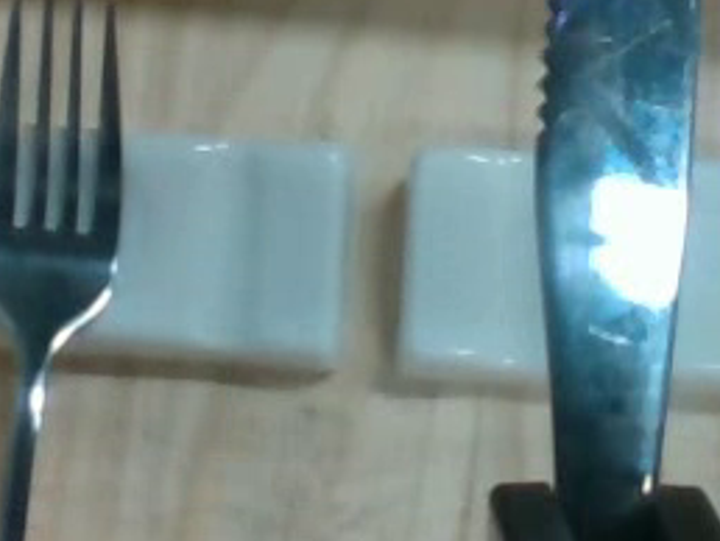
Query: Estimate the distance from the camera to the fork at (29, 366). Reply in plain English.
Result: Looking through the camera, the fork at (29, 366) is about 328 mm away.
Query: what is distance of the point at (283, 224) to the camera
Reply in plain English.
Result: Relative to the camera, the point at (283, 224) sits at a depth of 333 mm.
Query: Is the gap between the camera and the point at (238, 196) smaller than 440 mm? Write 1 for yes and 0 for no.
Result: 1
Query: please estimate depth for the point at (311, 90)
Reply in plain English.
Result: Measured from the camera, the point at (311, 90) is 349 mm away.
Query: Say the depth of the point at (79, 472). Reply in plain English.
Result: The point at (79, 472) sits 333 mm from the camera.
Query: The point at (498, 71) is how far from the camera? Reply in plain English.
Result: The camera depth at the point at (498, 71) is 349 mm.
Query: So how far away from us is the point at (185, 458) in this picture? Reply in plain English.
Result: In camera coordinates, the point at (185, 458) has a depth of 333 mm.
